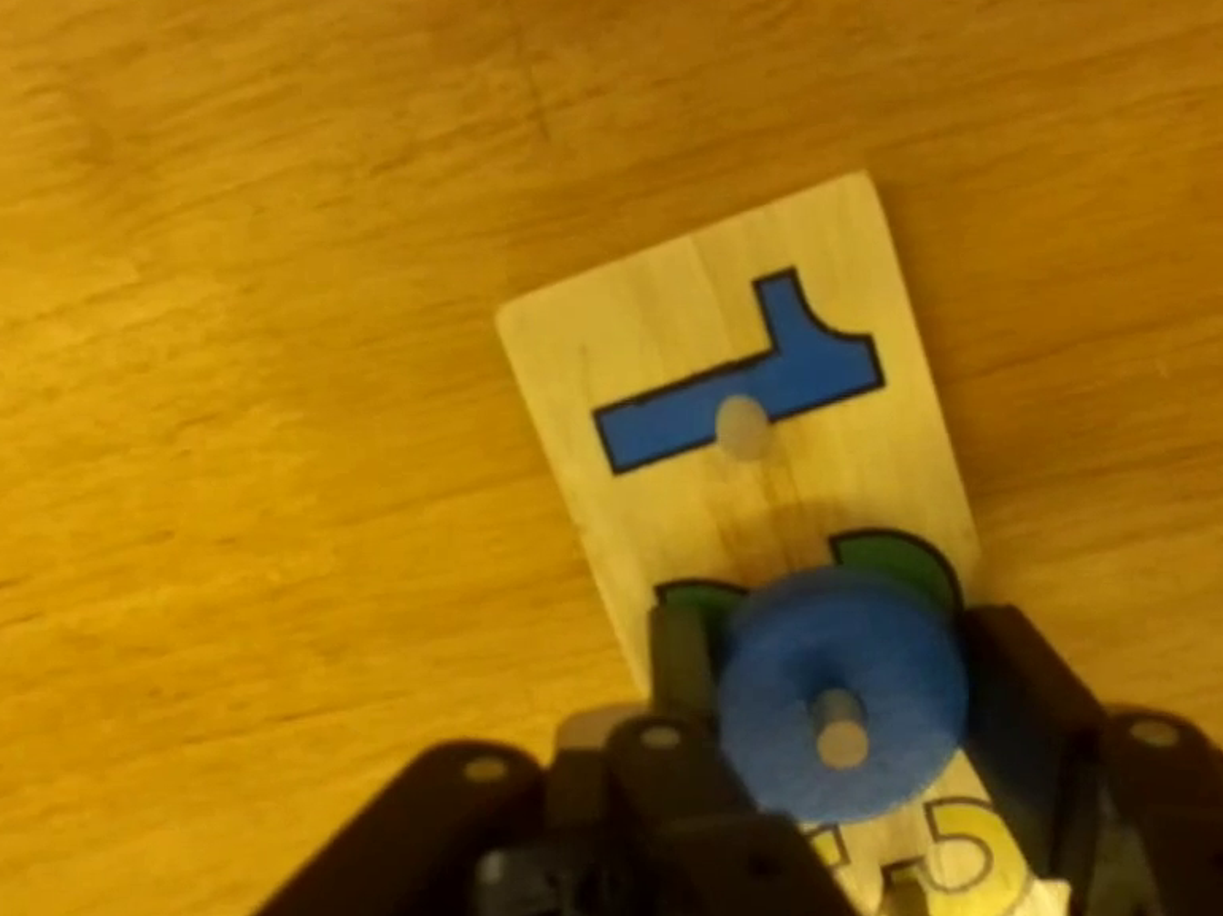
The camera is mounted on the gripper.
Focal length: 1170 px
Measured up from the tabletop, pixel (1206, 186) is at 0 millimetres.
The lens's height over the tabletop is 168 millimetres.
